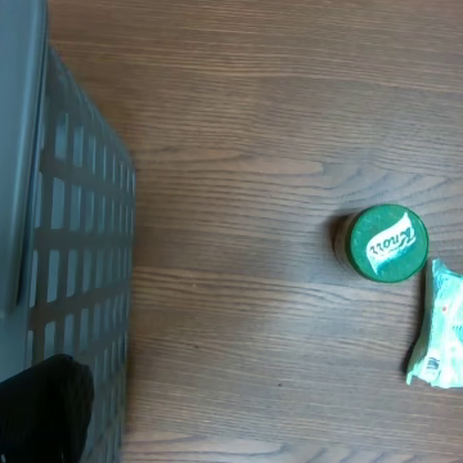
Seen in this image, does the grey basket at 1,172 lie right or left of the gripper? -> Left
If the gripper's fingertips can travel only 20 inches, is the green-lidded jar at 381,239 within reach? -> Yes
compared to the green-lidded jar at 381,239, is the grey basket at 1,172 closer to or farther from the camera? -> Closer
